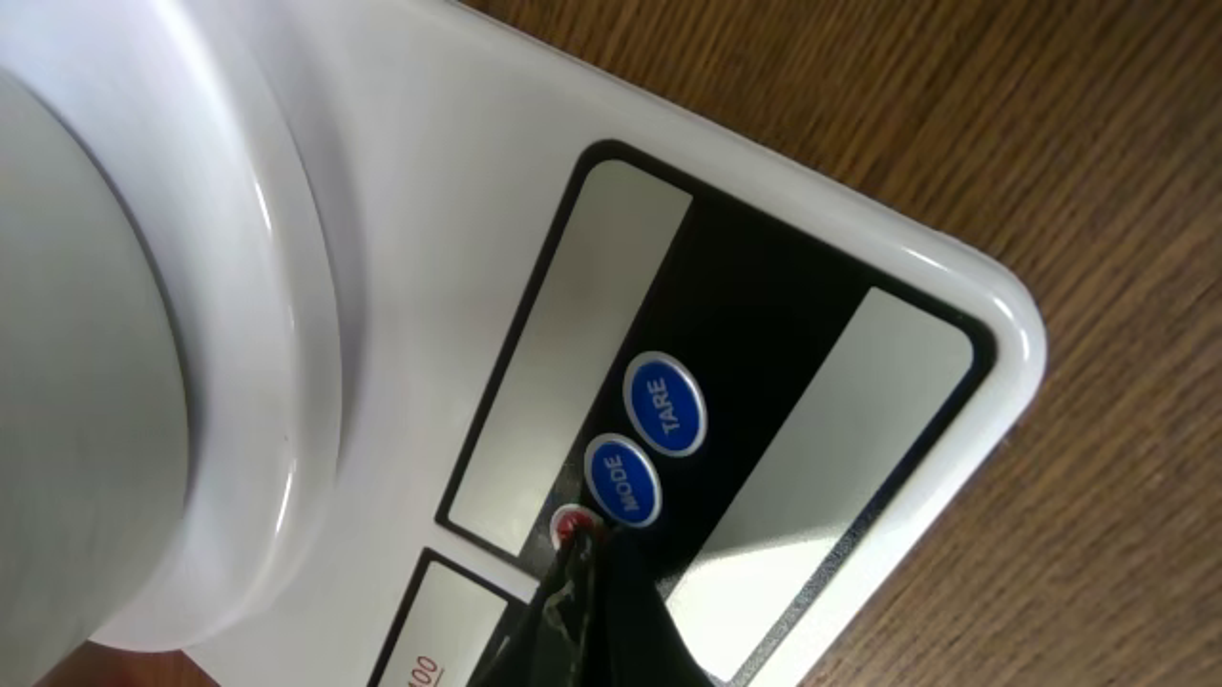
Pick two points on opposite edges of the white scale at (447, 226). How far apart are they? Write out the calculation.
Actual size ≈ 11.3 cm
Edges: (180, 343), (1043, 343)
Apparent size = 1043 - 180 = 863 px
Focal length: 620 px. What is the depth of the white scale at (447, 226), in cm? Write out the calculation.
Depth = focal length × actual size / apparent size = 620 × 11.3 / 863 = 8.1 cm
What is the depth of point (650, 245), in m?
0.08
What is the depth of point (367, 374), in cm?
10.1
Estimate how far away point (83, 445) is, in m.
0.07
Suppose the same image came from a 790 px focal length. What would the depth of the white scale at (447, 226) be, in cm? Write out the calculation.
Depth = focal length × actual size / apparent size = 790 × 11.3 / 863 = 10.3 cm
